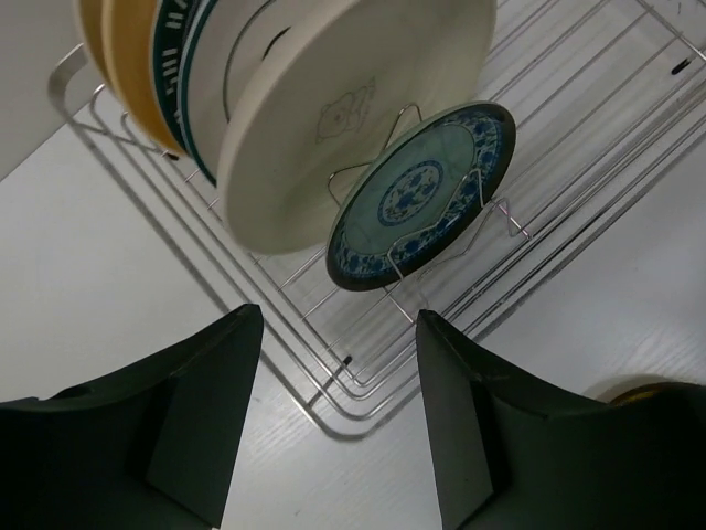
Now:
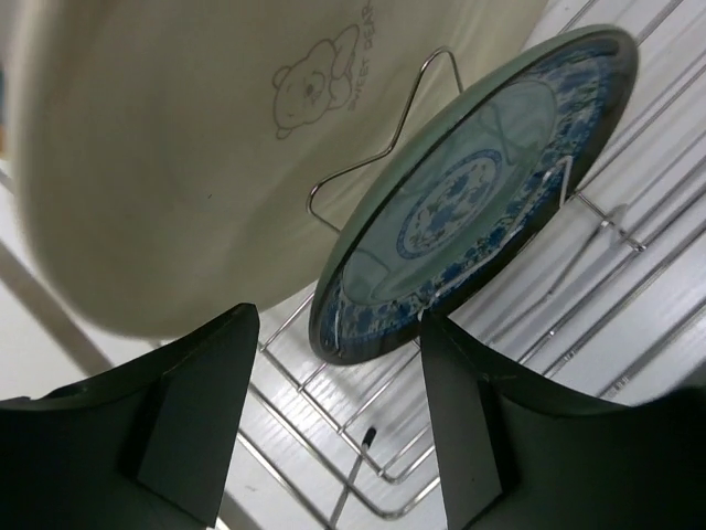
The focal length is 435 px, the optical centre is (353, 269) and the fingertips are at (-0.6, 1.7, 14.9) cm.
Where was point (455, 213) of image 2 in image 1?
[414, 199]
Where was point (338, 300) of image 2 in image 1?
[341, 240]
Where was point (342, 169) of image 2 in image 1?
[348, 165]
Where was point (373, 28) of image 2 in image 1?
[375, 89]
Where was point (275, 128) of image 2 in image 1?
[316, 136]
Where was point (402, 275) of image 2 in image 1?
[379, 237]
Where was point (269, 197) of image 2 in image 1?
[305, 176]
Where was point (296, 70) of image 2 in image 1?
[332, 106]
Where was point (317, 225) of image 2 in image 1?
[330, 200]
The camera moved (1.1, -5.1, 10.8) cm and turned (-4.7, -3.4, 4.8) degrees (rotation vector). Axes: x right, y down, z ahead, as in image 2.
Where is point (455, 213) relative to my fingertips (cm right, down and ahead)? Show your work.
Same point in image 1: (414, 199)
Lens distortion: small
Corrected for the turn = (414, 199) rotated by (4.7, 3.4, -4.8) degrees = (434, 155)
Parallax in y = 155 − 213 = -58 px
Pixels from centre = 155 − 269 = -114 px
Depth = (focal length × move down − pixels from centre × move ahead) / parallax = (435 × (-5.1) − (-114) × 10.8) / (-58) = (-2218.5 − (-1231.2)) / (-58) = -987.3 / (-58) = 17.0 cm
Right of the camera = (x − centre x) × depth / focal length = (455 − 353) × 17.0 / 435 = 4.0 cm
Down from the camera = (y − centre y) × depth / focal length = (213 − 269) × 17.0 / 435 = -2.2 cm
From the fingertips = (right, down, depth) − fingertips = (4.0, -2.2, 17.0) − (-0.6, 1.7, 14.9) = (4.6, -3.9, 2.1) cm
Between the fingers? no
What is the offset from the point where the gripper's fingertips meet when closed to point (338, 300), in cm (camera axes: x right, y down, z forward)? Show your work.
Same point in image 1: (341, 240)
Lens distortion: small
Corrected for the turn = (341, 240) rotated by (4.7, 3.4, -4.8) degrees = (363, 204)
Parallax in y = 204 − 300 = -96 px
Pixels from centre = 204 − 269 = -65 px
Depth = (focal length × move down − pixels from centre × move ahead) / parallax = (435 × (-5.1) − (-65) × 10.8) / (-96) = (-2218.5 − (-702)) / (-96) = -1516.5 / (-96) = 15.8 cm
Right of the camera = (x − centre x) × depth / focal length = (338 − 353) × 15.8 / 435 = -0.5 cm
Down from the camera = (y − centre y) × depth / focal length = (300 − 269) × 15.8 / 435 = 1.1 cm
From the fingertips = (right, down, depth) − fingertips = (-0.5, 1.1, 15.8) − (-0.6, 1.7, 14.9) = (0.1, -0.6, 0.9) cm
Between the fingers? maybe
